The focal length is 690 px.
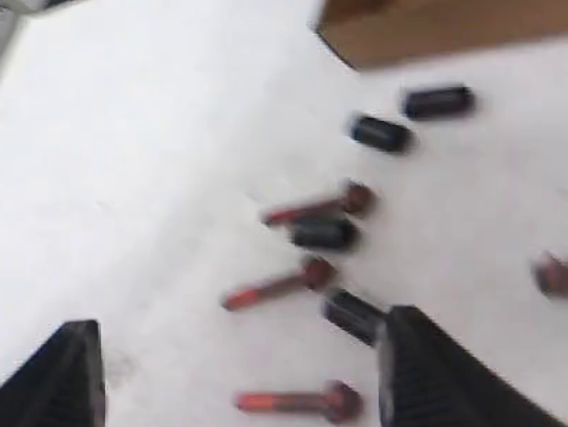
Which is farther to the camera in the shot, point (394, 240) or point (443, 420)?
point (394, 240)

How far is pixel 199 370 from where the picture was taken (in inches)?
18.69

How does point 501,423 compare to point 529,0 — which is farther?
point 529,0

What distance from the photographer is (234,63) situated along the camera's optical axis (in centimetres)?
64.4

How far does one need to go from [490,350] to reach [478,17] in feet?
0.650

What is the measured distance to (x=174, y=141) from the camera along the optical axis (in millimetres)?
649

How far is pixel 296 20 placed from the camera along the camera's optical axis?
1.999 feet

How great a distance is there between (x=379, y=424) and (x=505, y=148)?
16.7 centimetres

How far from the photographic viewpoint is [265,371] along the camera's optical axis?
436 millimetres

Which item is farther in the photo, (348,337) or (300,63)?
(300,63)

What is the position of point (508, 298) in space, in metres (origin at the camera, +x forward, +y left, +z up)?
(0.357, -0.111, -0.041)

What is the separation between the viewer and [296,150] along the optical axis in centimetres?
52.3

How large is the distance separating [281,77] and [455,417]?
20.32 inches

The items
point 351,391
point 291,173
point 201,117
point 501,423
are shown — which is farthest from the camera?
point 201,117

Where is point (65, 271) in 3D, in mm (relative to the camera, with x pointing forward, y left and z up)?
(666, 214, -57)

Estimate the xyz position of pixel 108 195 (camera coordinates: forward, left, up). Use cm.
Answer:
(68.6, 17.7, 1.7)

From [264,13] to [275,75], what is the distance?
0.316 ft

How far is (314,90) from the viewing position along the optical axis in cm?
54.4

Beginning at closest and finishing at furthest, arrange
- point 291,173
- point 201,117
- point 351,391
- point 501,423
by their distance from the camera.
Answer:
point 501,423 → point 351,391 → point 291,173 → point 201,117

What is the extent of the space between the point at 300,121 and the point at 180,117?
0.175 meters

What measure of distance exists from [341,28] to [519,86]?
0.123 metres

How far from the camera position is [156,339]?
52.4 cm

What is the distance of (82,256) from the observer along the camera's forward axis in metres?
0.660
